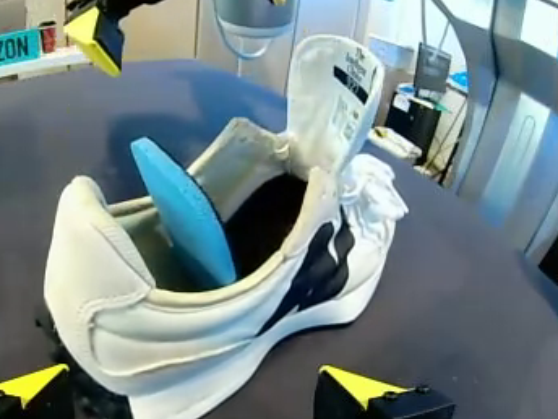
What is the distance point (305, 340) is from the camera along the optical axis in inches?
8.42

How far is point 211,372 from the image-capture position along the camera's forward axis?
146mm

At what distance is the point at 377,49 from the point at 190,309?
3.182m

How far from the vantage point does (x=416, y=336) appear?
9.27 inches

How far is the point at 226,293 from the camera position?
0.395 feet

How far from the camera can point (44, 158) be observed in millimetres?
344

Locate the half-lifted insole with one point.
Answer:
(184,210)

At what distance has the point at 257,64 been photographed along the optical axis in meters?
2.392

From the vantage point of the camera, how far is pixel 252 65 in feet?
7.807

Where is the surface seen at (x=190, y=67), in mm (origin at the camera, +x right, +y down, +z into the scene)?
(-223, -395, 866)

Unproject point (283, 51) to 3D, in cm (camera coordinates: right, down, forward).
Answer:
(8.4, -120.5, 244.1)

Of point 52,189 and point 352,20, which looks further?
point 352,20

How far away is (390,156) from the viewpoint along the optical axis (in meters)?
0.539

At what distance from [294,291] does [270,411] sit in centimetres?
7.2

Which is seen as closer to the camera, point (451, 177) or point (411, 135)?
point (451, 177)

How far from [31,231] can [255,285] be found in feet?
0.749

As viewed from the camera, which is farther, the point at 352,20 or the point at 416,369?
the point at 352,20

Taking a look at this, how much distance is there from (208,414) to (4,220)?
9.98 inches
